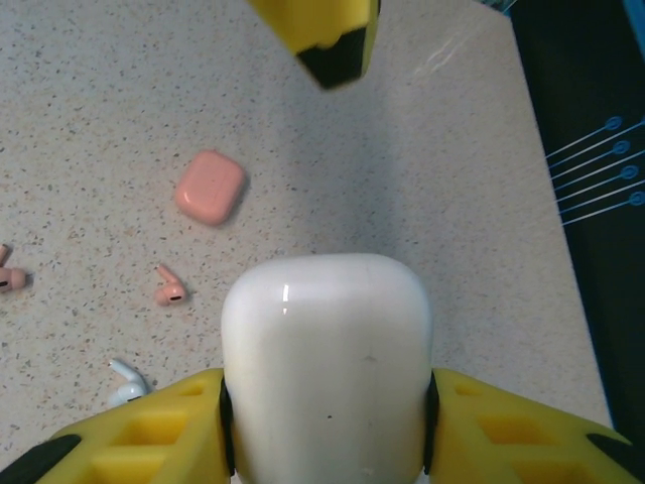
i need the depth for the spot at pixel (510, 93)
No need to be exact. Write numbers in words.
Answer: Twenty-three inches
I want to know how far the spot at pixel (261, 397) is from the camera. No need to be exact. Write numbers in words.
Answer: Three inches
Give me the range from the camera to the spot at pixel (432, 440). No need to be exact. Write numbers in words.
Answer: Three inches
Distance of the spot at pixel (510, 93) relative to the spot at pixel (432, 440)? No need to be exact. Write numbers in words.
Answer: Twenty-five inches
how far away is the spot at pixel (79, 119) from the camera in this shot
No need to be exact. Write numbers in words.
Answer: Twelve inches
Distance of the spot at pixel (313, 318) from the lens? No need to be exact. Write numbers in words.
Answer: Three inches
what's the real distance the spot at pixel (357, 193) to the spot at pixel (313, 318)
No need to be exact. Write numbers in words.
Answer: Thirteen inches
